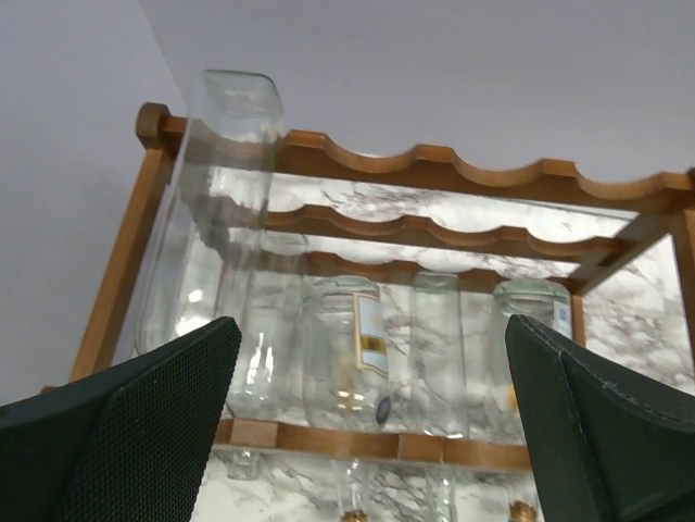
**How far away does the spot at pixel (161, 111) sit from the point where this was shot? Round it. Write numbers in words.**
thirty-six centimetres

**So how far away from us is the spot at pixel (8, 307) in this picture? Round it. Write numbers in words.**
thirty-nine centimetres

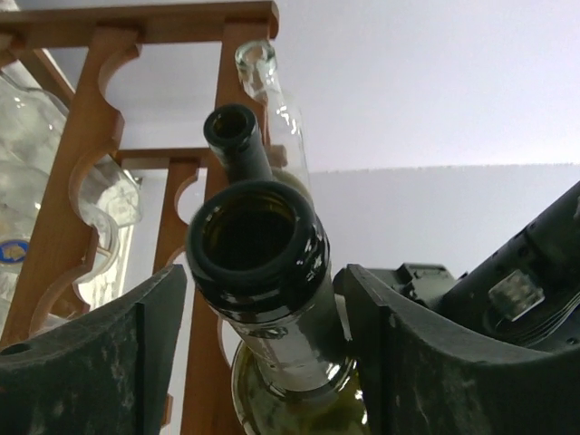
**How far away does the spot at pixel (321, 409) sit from the point where this was shot? Round it. Write numbers in words.**
fourteen centimetres

**So how far away from us is the spot at pixel (198, 53) in this picture? Round it. Write numbers in words.**
fifty centimetres

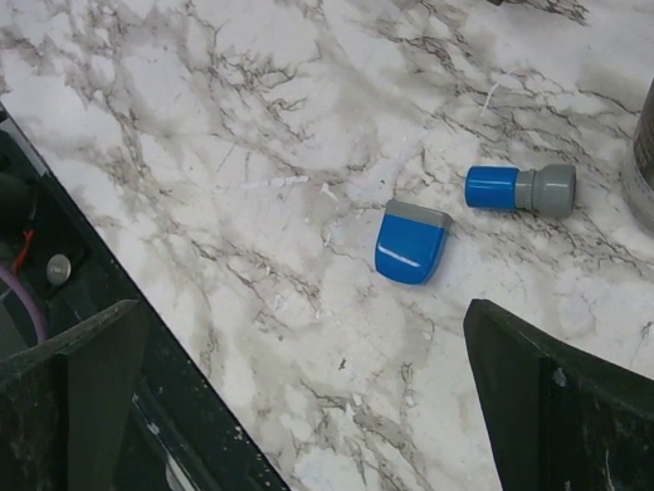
**How far away does the spot at pixel (351, 215) sit from the point where this was shot? Round it. Write numbers in words.**
forty-one centimetres

**So how far away from us is the spot at pixel (209, 456) in this picture? Round it. Write numbers in words.**
forty-two centimetres

